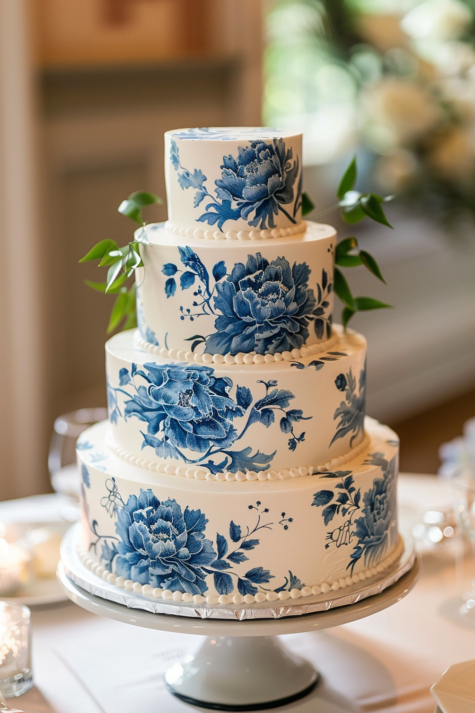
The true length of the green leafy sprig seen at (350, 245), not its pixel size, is seventeen centimetres.
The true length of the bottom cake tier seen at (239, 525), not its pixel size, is twenty-nine centimetres.
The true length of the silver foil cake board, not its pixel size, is thirty-one centimetres.
